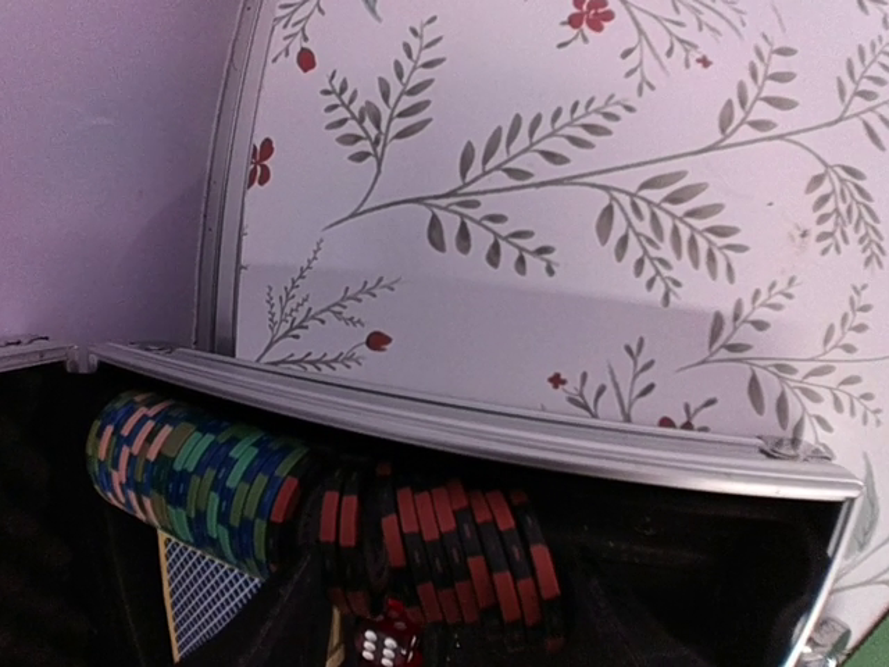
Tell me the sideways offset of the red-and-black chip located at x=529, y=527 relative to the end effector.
About 1.6 cm right, I think.
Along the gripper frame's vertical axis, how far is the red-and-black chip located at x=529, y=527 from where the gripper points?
Move 1.8 cm up.
